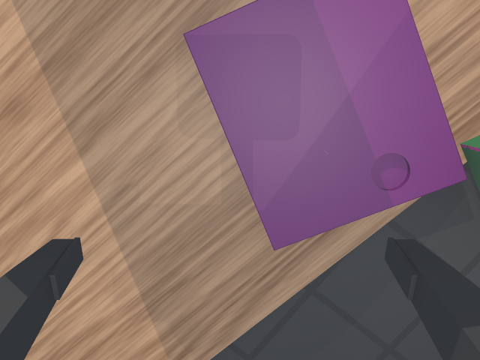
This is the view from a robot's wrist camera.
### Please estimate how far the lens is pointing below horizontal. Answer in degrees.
78

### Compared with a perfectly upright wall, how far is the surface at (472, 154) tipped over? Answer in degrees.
0

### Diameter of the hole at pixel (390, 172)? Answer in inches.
0.7

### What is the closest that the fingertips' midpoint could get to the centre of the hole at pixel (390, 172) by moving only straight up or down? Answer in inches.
2.7

